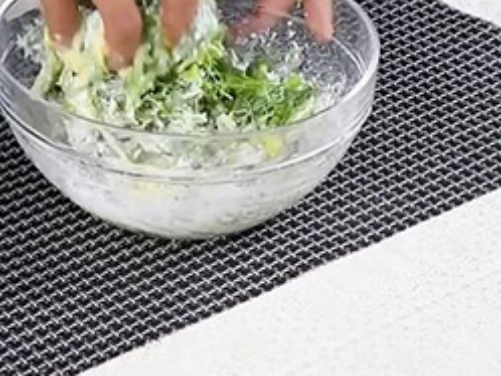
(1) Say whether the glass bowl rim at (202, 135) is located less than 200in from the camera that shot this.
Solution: Yes.
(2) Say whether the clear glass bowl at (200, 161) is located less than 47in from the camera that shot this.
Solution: No.
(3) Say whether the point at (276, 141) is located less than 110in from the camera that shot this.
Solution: Yes.
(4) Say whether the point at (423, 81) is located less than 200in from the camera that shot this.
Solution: Yes.
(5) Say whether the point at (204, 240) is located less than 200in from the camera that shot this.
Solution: Yes.
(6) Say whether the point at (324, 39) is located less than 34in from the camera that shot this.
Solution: No.
